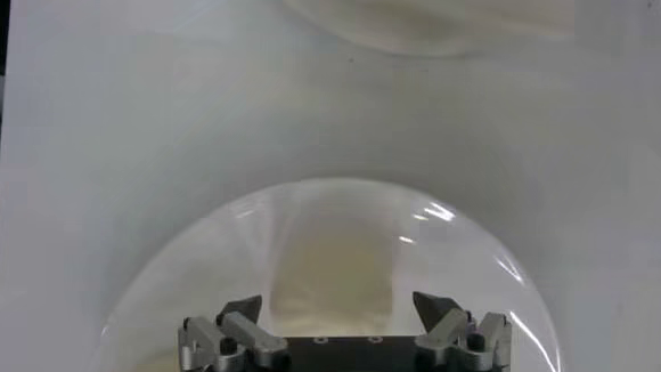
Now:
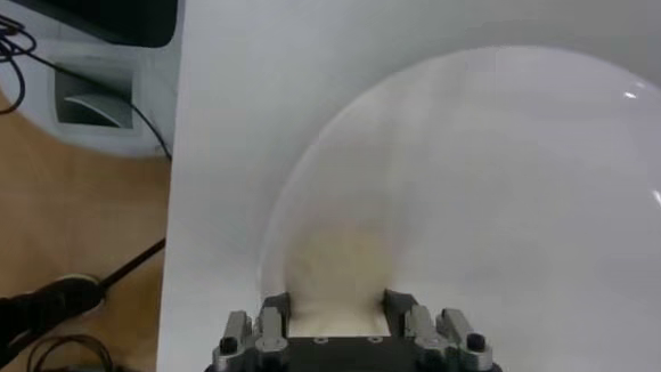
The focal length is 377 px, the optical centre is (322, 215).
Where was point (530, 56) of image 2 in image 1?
[357, 187]
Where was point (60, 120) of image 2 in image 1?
out of view
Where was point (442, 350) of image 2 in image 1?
on the gripper
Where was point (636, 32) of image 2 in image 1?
[464, 153]
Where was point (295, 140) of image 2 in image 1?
[133, 257]
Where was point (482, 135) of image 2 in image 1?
[319, 256]
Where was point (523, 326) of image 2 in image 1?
out of view
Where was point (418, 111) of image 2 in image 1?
[252, 236]
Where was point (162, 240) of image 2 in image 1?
hidden
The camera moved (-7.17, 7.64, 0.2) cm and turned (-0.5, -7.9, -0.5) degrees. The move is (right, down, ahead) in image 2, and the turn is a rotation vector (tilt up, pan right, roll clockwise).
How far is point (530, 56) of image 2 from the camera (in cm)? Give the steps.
Match in image 1: (357, 187)
Lens distortion: small
Corrected for the turn = (357, 187) rotated by (0.5, 7.9, 0.5) degrees = (411, 184)
Disparity in y = 184 − 56 = 128 px
Pixels from centre = 184 − 215 = -31 px
Depth = (focal length × move down − pixels from centre × move ahead) ÷ disparity = (377 × 7.64 − (-31) × 0.2) ÷ 128 = (2880.28 − (-6.2)) ÷ 128 = 2886.48 ÷ 128 = 22.6 cm
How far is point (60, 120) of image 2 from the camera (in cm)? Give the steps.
Match in image 1: out of view, so can't triangulate
Depth ≈ 76.0 cm
